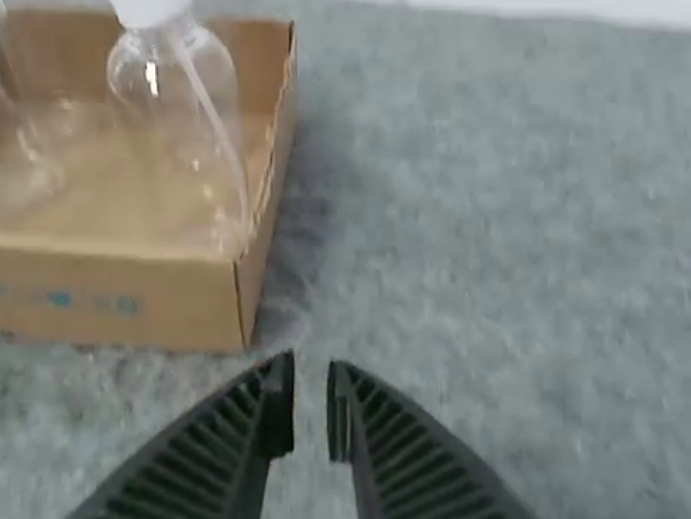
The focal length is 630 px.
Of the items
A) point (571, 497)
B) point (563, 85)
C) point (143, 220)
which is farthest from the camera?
point (563, 85)

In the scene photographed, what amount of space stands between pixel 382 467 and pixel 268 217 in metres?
0.193

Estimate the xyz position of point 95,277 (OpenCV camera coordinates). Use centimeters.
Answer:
(-8.9, 0.6, 22.8)

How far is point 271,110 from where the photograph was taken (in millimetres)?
363

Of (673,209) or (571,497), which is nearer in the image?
(571,497)

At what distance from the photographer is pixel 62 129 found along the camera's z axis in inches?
13.79

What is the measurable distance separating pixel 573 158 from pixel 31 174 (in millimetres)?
294

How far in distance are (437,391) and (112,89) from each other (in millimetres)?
241

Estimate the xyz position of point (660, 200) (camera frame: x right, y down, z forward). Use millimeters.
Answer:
(170, -32, 341)

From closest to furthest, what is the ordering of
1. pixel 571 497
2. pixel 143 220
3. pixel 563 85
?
pixel 571 497, pixel 143 220, pixel 563 85

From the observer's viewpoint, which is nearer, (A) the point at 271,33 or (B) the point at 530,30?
(A) the point at 271,33

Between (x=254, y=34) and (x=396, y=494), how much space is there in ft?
0.941

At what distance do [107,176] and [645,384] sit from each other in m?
0.276

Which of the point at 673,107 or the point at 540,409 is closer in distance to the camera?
the point at 540,409

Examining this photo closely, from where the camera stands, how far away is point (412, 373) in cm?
25.8

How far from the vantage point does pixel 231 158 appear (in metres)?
0.351

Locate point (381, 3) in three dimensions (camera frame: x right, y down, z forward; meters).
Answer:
(0.027, -0.195, 0.482)

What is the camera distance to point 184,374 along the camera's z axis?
0.248 m

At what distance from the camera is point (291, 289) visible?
11.27 inches

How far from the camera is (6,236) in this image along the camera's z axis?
220 millimetres

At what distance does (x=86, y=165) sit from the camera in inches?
13.43

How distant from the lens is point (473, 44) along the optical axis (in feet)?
1.486

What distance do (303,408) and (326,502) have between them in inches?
1.49
